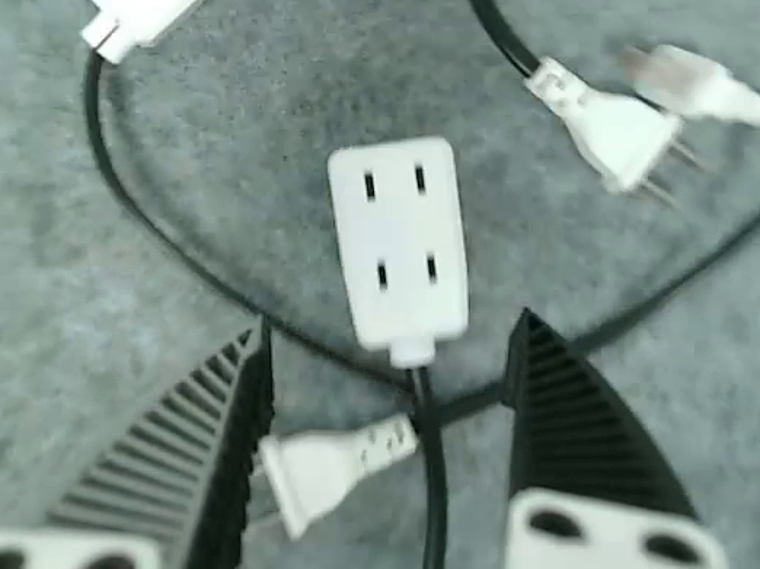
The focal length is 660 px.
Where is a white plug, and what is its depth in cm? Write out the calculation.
Position in the image: (313, 467)
Edges: (274, 490), (415, 438)
Size in the image = sqrt((415 - 274)^2 + (490 - 438)^2) = 150 px
Physical size ≈ 3.9 cm
Depth = focal length * physical size / size in the image = 660 * 3.9 / 150 = 17.2 cm
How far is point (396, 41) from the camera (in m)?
0.17
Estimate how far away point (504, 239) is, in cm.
17.9
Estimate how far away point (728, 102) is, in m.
0.17
